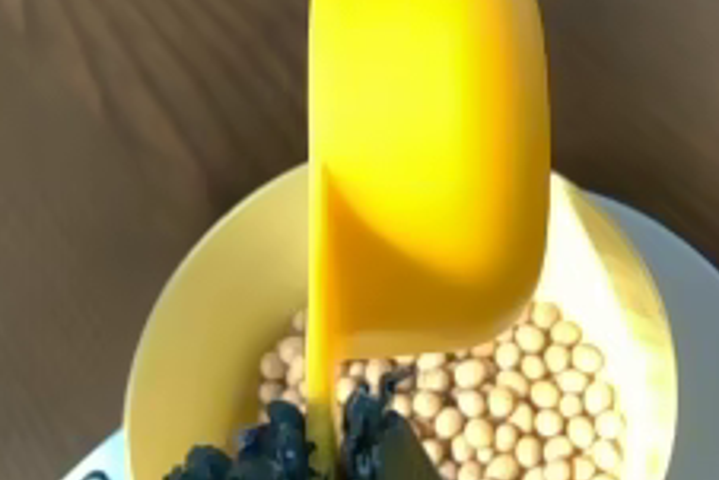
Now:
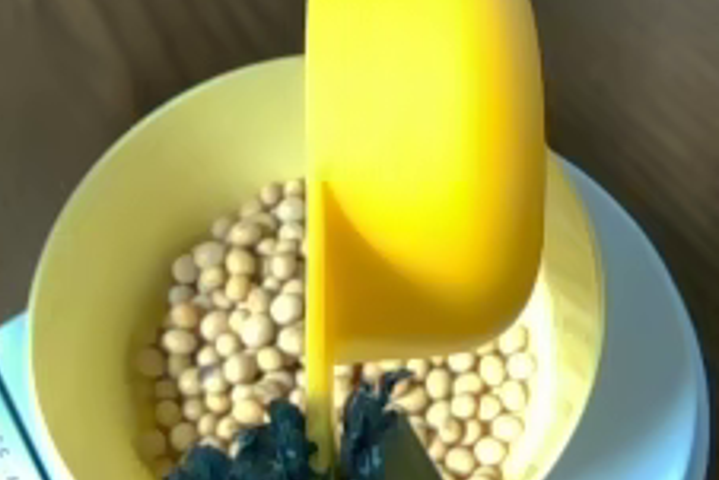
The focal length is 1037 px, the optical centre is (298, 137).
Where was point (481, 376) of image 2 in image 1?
[571, 439]
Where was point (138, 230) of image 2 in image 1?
[223, 327]
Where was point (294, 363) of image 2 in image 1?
hidden
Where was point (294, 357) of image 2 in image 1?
hidden
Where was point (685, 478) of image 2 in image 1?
out of view
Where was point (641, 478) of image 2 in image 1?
out of view
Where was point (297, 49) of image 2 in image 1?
hidden
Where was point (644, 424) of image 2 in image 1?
out of view
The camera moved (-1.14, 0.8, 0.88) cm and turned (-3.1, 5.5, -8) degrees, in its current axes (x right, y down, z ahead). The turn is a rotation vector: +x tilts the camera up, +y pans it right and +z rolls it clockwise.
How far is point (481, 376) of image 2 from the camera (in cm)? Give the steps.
In image 1: (571, 439)
Lens distortion: small
With the camera's turn undone = (571, 439) rotated by (3.1, -5.5, 8) degrees = (425, 401)
Parallax in x = 425 - 481 = -56 px
Pixels from centre = 425 - 298 = 127 px
Depth = (focal length * move right - pixels from centre * move ahead) / parallax = (1037 * (-1.14) - 127 * 0.88) / (-56) = (-1182.18 - 111.76) / (-56) = -1293.94 / (-56) = 23.1 cm
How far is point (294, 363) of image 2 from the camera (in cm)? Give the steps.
In image 1: hidden, so can't triangulate
Estimated depth: about 23.9 cm
